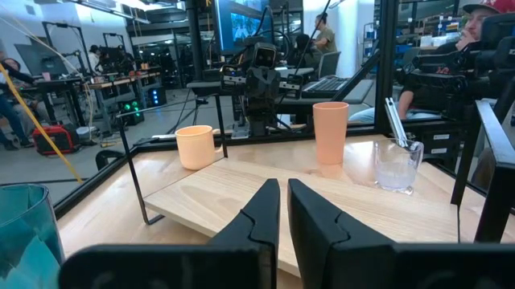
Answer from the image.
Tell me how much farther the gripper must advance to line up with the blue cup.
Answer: 46mm
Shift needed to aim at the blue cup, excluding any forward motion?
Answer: 167mm to the left / 70mm down
